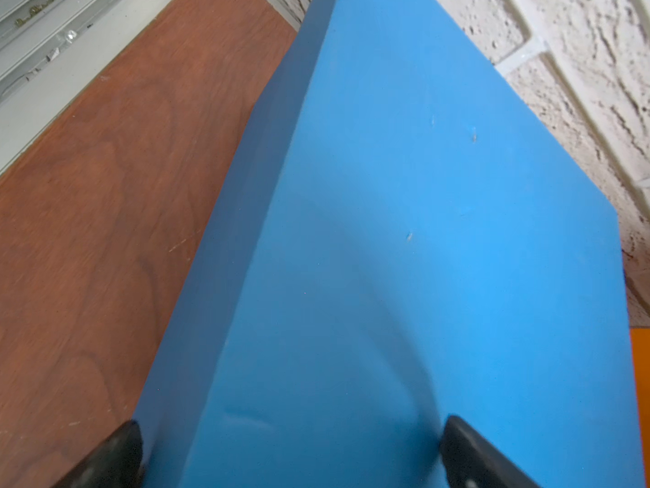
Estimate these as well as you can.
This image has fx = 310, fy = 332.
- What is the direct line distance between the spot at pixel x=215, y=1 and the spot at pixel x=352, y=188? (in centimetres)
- 22.0 centimetres.
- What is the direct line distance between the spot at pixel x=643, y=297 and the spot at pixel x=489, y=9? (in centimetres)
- 39.4 centimetres.
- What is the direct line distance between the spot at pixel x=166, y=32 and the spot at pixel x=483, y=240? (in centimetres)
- 22.9 centimetres.
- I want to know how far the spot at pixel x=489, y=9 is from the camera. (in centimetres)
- 24.9 centimetres.
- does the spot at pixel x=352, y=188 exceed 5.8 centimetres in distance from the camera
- Yes.
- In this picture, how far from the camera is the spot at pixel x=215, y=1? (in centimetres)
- 22.9 centimetres.
